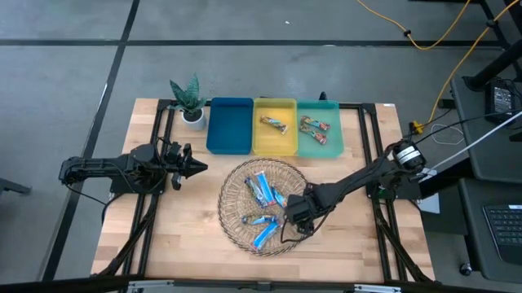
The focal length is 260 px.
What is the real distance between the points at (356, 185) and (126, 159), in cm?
72.7
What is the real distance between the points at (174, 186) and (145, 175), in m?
0.16
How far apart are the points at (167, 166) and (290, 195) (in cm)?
42.7
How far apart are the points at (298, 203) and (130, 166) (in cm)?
55.9
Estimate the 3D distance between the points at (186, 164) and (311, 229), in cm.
46.9
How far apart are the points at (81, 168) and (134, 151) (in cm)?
21.2
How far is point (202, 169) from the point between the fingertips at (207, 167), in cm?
1.8
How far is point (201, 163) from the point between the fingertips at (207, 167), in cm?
2.5
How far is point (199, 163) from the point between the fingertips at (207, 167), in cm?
3.1
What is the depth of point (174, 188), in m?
0.83
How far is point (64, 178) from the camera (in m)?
0.87
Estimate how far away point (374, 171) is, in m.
0.67
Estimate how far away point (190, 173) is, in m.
0.88
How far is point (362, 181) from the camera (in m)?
0.69
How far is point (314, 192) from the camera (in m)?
0.76
